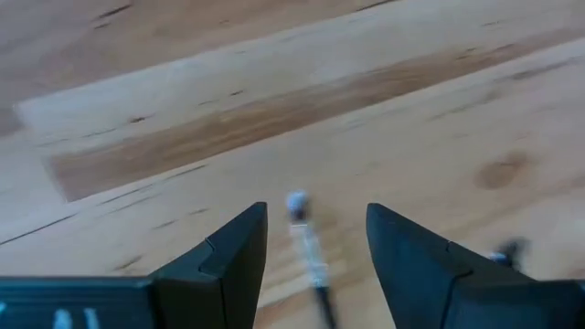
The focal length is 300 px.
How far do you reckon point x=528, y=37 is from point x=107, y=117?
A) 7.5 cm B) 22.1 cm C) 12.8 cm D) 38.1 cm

B) 22.1 cm

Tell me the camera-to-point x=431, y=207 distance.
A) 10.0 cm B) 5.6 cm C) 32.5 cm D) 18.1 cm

D) 18.1 cm

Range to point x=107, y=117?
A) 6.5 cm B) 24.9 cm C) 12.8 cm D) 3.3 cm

C) 12.8 cm

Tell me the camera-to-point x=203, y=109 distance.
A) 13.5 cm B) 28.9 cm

A) 13.5 cm

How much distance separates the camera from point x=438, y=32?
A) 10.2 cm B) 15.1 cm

B) 15.1 cm

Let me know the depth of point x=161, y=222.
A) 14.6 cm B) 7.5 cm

A) 14.6 cm

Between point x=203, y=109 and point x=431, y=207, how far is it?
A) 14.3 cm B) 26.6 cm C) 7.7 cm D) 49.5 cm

A) 14.3 cm

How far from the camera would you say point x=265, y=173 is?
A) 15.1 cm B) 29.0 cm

A) 15.1 cm

